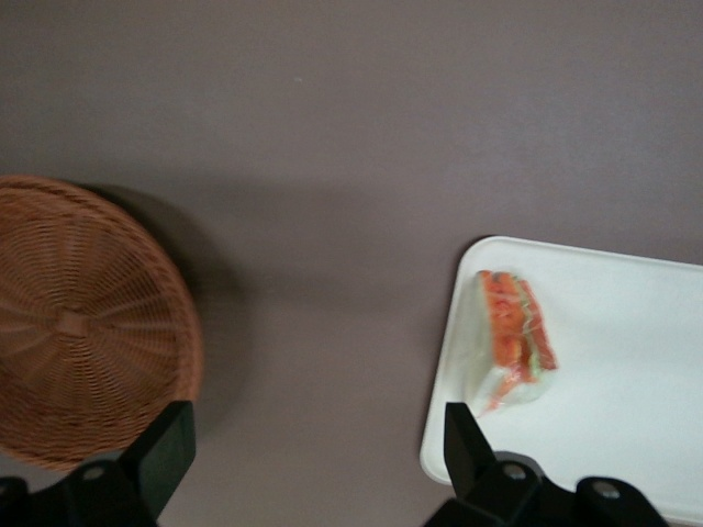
Measured at the fingertips, my distance to the tray at pixel (627,384) is 15.0 in.
The basket at pixel (77,331) lies roughly 14.9 in from the fingertips.
